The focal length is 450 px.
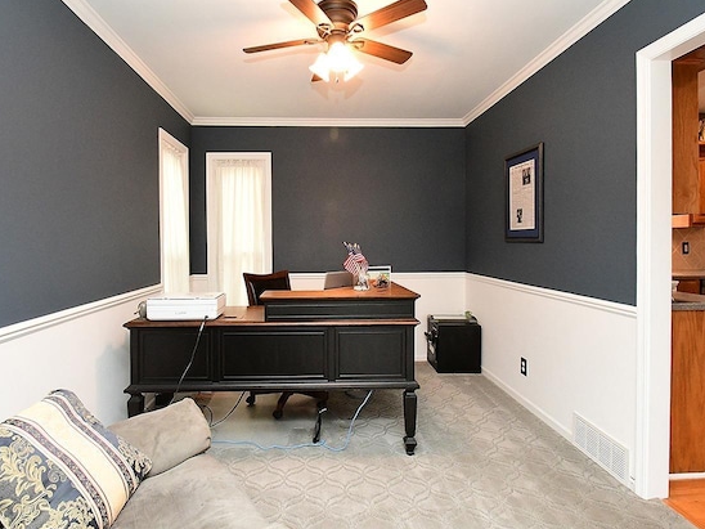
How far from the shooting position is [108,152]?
2847mm

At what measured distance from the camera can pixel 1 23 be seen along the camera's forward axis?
184 cm

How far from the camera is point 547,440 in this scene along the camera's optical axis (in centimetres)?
301

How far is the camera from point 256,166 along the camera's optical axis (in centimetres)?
496

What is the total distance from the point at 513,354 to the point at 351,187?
243 cm

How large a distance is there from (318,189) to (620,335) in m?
3.33

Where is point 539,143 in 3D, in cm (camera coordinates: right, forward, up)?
(139, 337, 90)

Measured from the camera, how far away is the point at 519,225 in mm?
3772

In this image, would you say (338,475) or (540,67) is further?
(540,67)

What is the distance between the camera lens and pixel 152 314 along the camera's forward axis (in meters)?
2.71

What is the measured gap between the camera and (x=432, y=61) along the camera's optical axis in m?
3.39

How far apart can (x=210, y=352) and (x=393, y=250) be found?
281 cm

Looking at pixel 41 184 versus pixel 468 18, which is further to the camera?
pixel 468 18

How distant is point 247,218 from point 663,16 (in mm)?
3920

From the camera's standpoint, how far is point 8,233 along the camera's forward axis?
187 cm

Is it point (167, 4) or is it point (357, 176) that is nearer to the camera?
point (167, 4)

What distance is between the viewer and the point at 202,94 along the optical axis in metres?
4.06

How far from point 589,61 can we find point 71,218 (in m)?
3.17

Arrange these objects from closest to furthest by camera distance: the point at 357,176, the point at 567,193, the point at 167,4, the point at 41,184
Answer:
the point at 41,184 < the point at 167,4 < the point at 567,193 < the point at 357,176

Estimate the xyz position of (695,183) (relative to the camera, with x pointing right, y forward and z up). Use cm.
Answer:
(189, 253, 45)

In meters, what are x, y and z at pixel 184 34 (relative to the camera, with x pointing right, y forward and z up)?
(-1.09, 2.86, 1.49)

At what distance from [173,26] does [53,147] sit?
1.11 metres

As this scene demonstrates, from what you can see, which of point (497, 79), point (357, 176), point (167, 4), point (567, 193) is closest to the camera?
point (167, 4)
